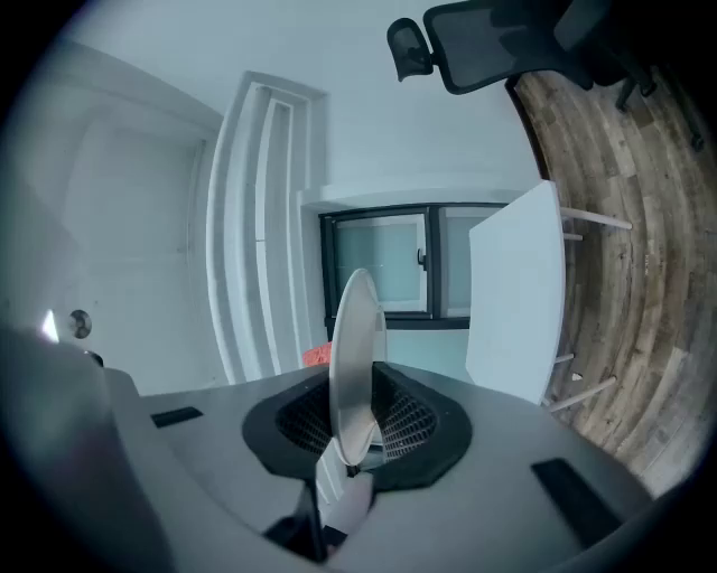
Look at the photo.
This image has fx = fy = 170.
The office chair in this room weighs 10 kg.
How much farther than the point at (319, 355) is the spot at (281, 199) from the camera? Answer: 98.4 cm
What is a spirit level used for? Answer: A spirit level is used to check whether a surface is perfectly horizontal or vertical.
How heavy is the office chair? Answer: The office chair weighs 10 kg.
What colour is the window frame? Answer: Black or dark grey
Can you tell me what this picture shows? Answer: A sideways wide-angle view of a room with a white table, a dark office chair, a window and a wooden floor, with a pale disc-like object held up close to the camera.
